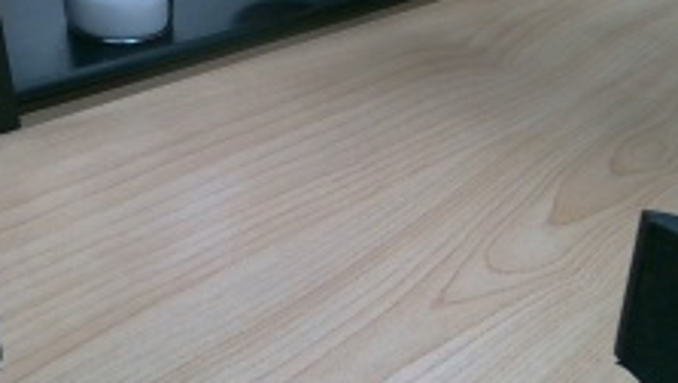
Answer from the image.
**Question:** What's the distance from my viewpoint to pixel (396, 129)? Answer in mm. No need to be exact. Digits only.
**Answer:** 330

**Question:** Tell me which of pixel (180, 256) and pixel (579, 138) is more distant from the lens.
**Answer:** pixel (579, 138)

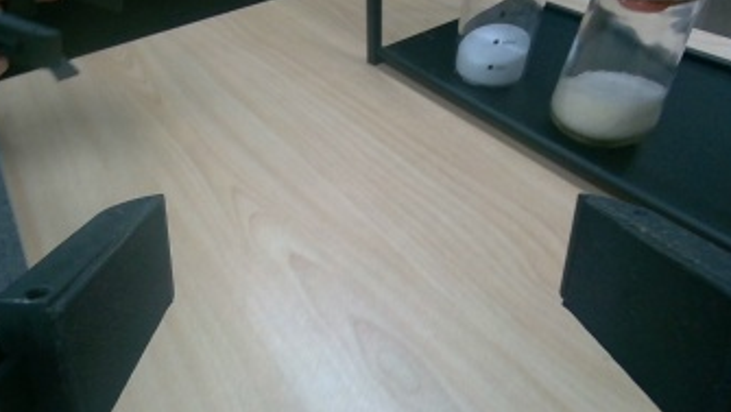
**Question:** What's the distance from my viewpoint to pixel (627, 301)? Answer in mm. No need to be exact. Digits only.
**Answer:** 87

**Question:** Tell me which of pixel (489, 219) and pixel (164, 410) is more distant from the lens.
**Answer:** pixel (489, 219)

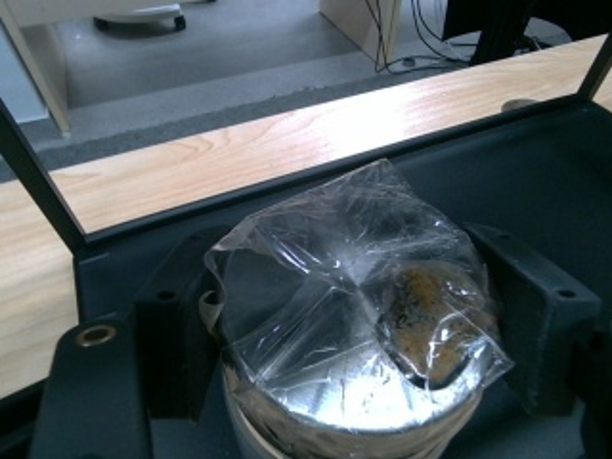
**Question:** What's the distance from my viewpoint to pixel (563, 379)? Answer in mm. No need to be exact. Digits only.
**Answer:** 72

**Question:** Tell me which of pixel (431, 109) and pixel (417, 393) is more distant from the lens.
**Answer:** pixel (431, 109)

